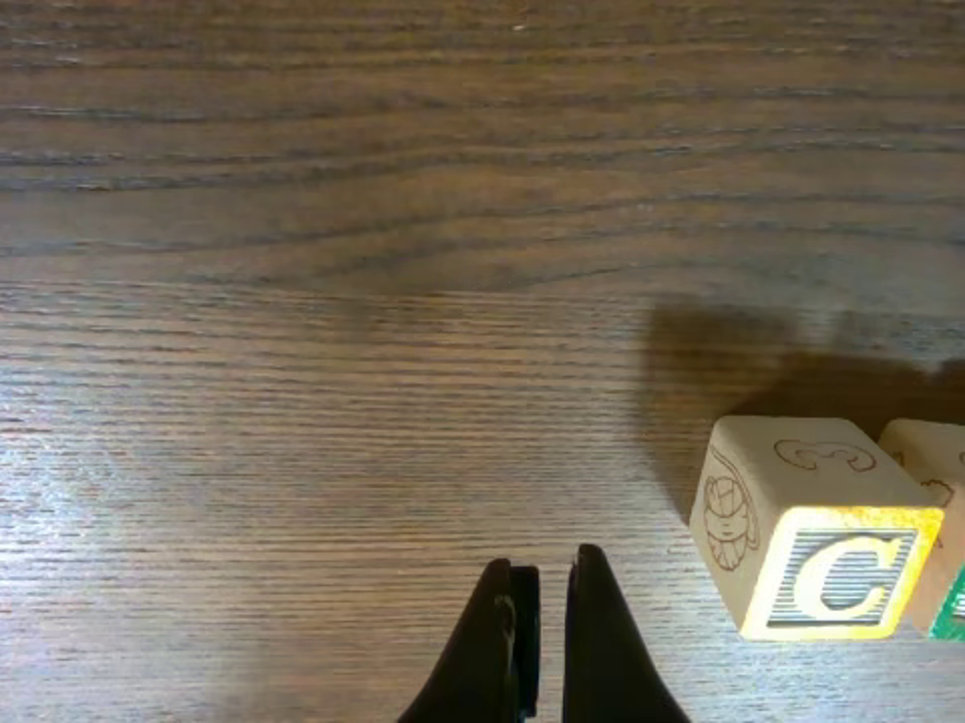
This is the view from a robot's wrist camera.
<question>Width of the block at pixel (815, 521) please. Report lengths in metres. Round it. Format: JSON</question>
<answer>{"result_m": 0.04}</answer>
